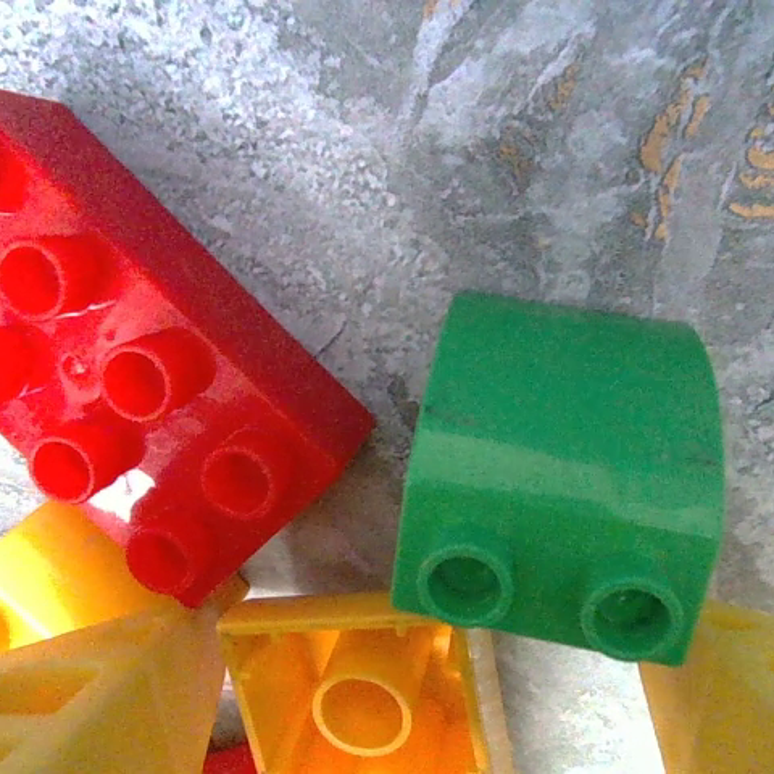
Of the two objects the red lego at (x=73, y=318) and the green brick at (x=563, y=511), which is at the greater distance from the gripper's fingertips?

the red lego

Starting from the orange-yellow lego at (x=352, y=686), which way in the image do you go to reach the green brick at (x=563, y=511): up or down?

up

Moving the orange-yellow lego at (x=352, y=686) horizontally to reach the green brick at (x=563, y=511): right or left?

right

